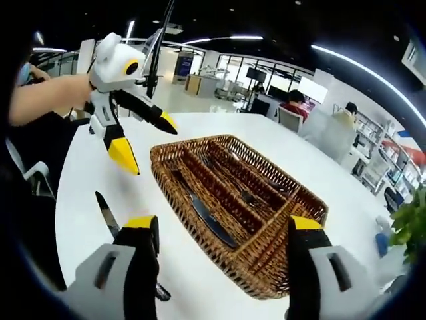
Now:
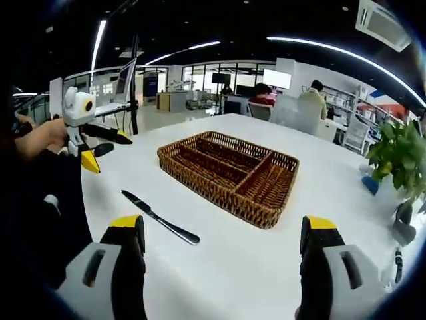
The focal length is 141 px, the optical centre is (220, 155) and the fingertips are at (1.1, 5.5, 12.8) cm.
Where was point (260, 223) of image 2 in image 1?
[256, 296]
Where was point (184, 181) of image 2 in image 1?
[173, 203]
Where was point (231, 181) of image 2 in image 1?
[237, 221]
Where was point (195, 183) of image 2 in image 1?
[186, 215]
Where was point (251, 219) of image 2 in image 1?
[246, 289]
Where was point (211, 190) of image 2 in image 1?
[205, 235]
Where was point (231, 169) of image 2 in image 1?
[242, 207]
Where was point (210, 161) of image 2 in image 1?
[217, 184]
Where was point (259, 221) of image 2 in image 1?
[255, 295]
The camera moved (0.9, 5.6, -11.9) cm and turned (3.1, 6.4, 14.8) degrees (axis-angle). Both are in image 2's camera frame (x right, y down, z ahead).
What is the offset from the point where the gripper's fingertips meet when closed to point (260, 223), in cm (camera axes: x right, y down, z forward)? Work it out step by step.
Match in image 1: (256, 296)
Lens distortion: too large to triangulate
Depth by eye ≈ 22.9 cm
Right of the camera ≈ 7.2 cm
Down from the camera ≈ 12.2 cm
From the fingertips = (right, down, depth) − fingertips = (7.2, 12.2, 22.9) − (1.1, 5.5, 12.8) = (6.1, 6.7, 10.1) cm
If I closed now, would that point be between the fingertips? no
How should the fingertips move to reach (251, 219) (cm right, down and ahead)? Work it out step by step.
Match in image 1: (246, 289)
Lens distortion: too large to triangulate
Depth by eye ≈ 23.9 cm
Right of the camera ≈ 5.8 cm
Down from the camera ≈ 11.9 cm
From the fingertips = (right, down, depth) − fingertips = (5.8, 11.9, 23.9) − (1.1, 5.5, 12.8) = (4.7, 6.4, 11.1) cm
If I closed now, would that point be between the fingertips? no
